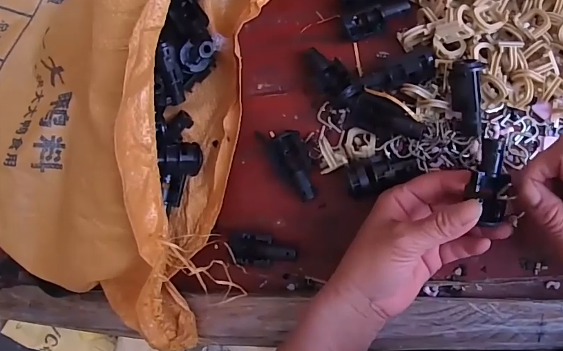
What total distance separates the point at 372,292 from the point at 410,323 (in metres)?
0.060

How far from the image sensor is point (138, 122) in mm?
254

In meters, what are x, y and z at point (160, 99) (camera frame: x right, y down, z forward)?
(-0.098, -0.062, 0.327)

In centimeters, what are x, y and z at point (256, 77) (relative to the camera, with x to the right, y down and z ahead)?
(-2.4, -8.1, 34.8)

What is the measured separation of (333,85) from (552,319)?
0.798ft

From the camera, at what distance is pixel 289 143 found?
324 millimetres

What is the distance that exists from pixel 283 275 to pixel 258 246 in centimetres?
3.3

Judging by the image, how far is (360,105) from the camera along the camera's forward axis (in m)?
0.305

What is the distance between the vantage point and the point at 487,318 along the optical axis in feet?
0.884

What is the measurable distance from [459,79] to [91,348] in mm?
1162

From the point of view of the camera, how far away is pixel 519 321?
26.0cm

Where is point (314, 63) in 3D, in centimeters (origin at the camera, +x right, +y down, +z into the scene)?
(2.1, -8.6, 32.0)

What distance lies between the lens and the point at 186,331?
33.3 centimetres

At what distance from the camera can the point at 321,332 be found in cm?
26.3

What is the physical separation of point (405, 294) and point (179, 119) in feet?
0.732

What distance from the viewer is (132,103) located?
9.75 inches

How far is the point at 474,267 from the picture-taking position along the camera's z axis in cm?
28.8
